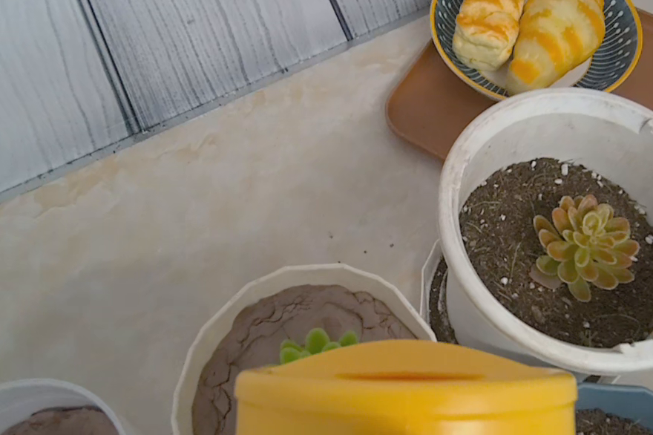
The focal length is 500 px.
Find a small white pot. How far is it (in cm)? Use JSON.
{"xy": [595, 128], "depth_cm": 32.1}
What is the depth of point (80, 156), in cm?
46.5
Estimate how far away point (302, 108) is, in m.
0.482
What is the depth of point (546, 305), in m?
0.297
